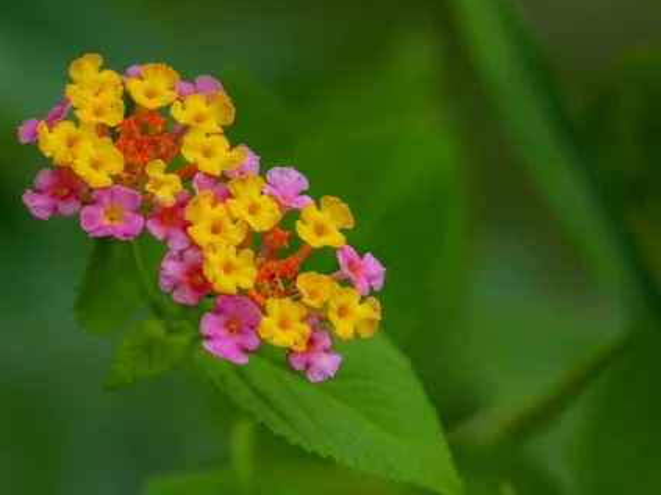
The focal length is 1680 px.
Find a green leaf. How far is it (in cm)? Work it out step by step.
Location: (107, 288)
Endpoints: (100, 333), (114, 239)
Apparent span = sqrt((114 - 100)^2 + (333 - 239)^2) = 95 px
Real span ≈ 1.2 cm
Distance = focal length * real span / apparent span = 1680 * 1.2 / 95 = 21.2 cm
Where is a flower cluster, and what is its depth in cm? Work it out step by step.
Location: (203, 211)
Endpoints: (63, 96), (369, 336)
Apparent span = sqrt((369 - 63)^2 + (336 - 96)^2) = 389 px
Real span ≈ 4.8 cm
Distance = focal length * real span / apparent span = 1680 * 4.8 / 389 = 20.7 cm
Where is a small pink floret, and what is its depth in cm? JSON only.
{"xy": [232, 328], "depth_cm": 20.2}
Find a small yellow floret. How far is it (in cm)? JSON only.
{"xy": [211, 152], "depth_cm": 20.9}
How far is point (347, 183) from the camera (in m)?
0.264
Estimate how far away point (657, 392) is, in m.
0.274
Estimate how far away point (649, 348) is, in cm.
27.8
